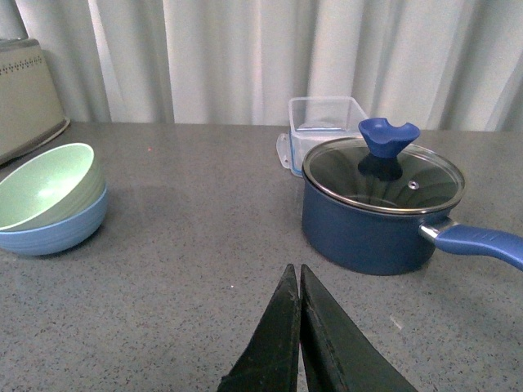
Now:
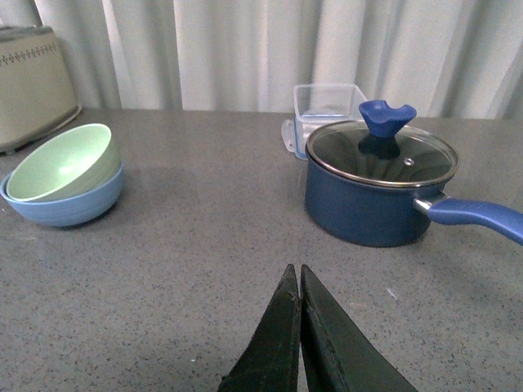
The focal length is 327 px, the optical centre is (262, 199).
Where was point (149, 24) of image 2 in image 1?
[139, 35]
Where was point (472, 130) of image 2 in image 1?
[473, 142]
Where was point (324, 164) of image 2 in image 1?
[322, 188]
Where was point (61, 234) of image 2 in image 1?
[40, 263]
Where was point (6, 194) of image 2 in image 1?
out of view
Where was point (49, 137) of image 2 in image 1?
[34, 153]
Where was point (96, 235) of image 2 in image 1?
[77, 264]
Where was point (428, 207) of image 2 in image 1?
[435, 235]
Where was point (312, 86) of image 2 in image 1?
[308, 98]
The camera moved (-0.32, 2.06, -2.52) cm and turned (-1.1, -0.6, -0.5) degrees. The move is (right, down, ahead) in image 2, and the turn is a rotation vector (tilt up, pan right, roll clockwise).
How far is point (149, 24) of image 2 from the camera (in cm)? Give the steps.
Same point in image 1: (139, 35)
Lens distortion: small
Corrected for the turn = (139, 35) rotated by (1.1, 0.6, 0.5) degrees = (143, 27)
Disparity in x = 143 - 149 = -6 px, too small to triangulate
Depth by eye ≈ 67.7 cm
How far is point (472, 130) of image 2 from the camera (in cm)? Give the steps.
Same point in image 1: (473, 142)
Lens distortion: small
Corrected for the turn = (473, 142) rotated by (1.1, 0.6, 0.5) degrees = (479, 137)
Disparity in x = 479 - 472 = 7 px, too small to triangulate
Depth by eye ≈ 67.1 cm
